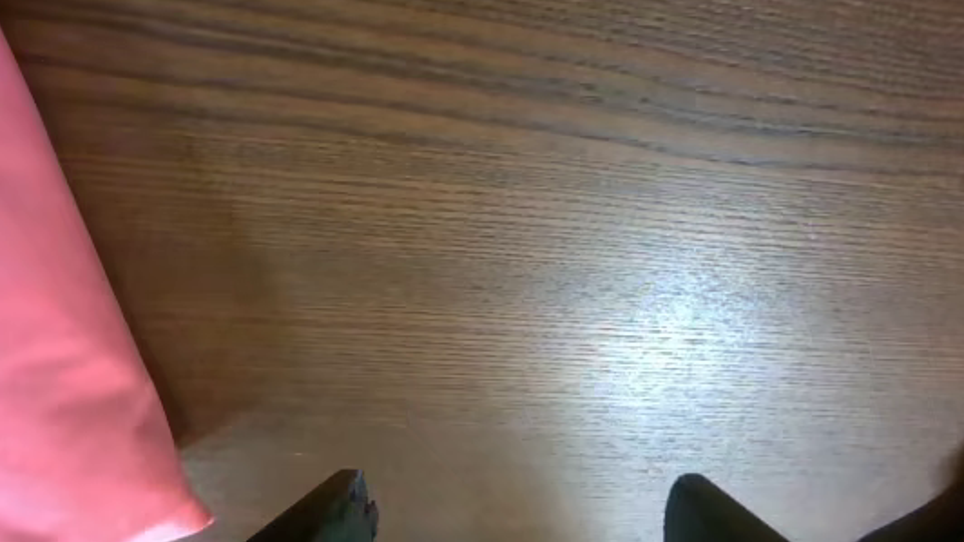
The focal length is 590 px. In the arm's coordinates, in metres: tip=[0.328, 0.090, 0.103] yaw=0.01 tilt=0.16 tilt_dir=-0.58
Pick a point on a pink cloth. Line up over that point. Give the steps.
Pink cloth: pixel (69, 497)
Where the gripper would land: (473, 224)
Gap right in the picture ≈ -0.117 m
Gap up in the picture ≈ -0.053 m
Picture right, in the arm's axes = (cos(yaw), sin(yaw)) = (cos(0.01), sin(0.01)) = (1.000, 0.010)
Picture up, in the arm's axes = (-sin(yaw), cos(yaw)) = (-0.010, 1.000)
Move = gap right × picture right + gap up × picture up = -0.117 × (1.000, 0.010) + (-0.053) × (-0.010, 1.000) = (-0.116, -0.054) m
Goal = tip + move = (0.328, 0.090) + (-0.116, -0.054) = (0.212, 0.036) m
Distance to move = √((-0.116)² + (-0.054)²) = 0.128 m
Already lined up (within 0.02 m)? 0.128 ≥ 0.02, so no
